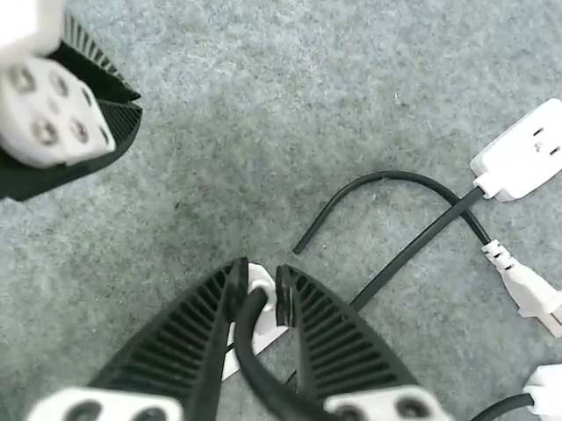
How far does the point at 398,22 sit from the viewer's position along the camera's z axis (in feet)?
0.729

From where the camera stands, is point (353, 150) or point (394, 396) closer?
point (394, 396)

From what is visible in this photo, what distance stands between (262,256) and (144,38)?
0.407ft

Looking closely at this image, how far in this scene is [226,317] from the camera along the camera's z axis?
4.10 inches

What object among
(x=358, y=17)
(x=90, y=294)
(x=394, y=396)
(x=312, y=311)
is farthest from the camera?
(x=358, y=17)

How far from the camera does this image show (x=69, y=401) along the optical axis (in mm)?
65

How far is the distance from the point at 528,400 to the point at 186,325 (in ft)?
0.507

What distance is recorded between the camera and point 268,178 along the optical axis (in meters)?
0.192

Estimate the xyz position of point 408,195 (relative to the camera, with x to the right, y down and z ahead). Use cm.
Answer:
(6.0, -0.8, 20.0)

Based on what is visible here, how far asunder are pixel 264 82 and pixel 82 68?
9.6 cm

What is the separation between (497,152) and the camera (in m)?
0.190

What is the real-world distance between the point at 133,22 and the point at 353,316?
183 mm

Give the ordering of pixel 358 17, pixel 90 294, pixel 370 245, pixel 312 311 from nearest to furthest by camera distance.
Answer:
pixel 312 311 < pixel 90 294 < pixel 370 245 < pixel 358 17

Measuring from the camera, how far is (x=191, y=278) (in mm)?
177

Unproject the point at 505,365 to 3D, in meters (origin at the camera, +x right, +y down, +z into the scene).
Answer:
(0.102, 0.073, 0.189)

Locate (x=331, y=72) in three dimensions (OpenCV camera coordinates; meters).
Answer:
(0.022, -0.073, 0.209)

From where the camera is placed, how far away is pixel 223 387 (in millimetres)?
169

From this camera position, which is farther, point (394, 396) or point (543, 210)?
point (543, 210)

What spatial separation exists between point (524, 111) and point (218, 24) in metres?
0.173

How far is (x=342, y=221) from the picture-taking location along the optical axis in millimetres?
192

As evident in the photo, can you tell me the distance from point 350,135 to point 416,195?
4.5 cm

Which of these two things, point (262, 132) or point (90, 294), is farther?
point (262, 132)

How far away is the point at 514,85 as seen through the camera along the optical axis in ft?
0.734
